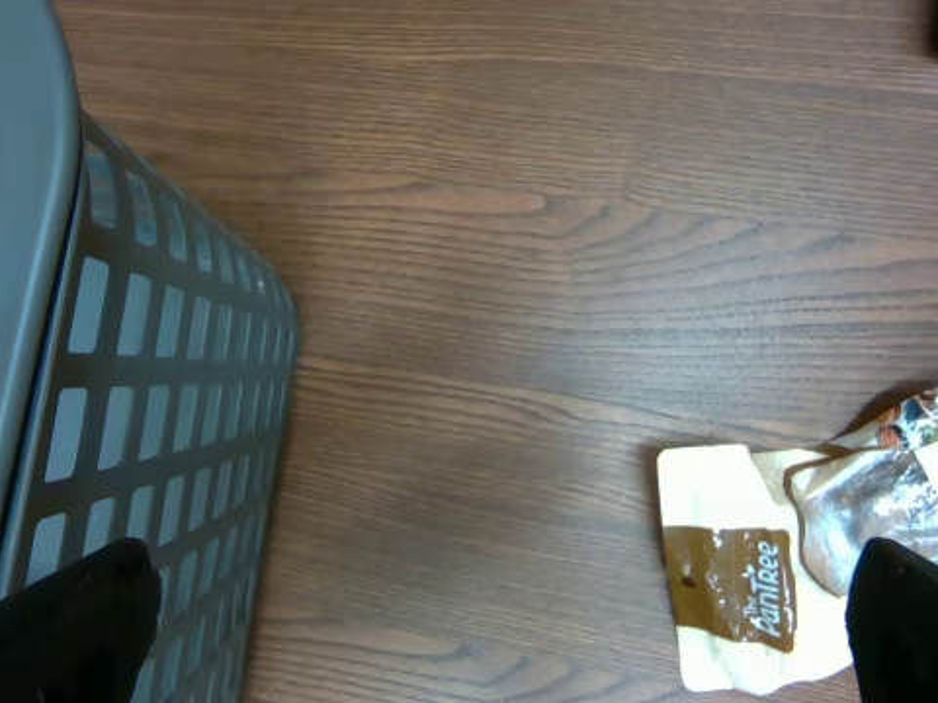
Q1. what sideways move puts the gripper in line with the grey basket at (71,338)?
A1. 4.1 in left

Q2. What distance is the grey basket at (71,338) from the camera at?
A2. 6.5 in

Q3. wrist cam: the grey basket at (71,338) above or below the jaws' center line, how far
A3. 0.1 in up

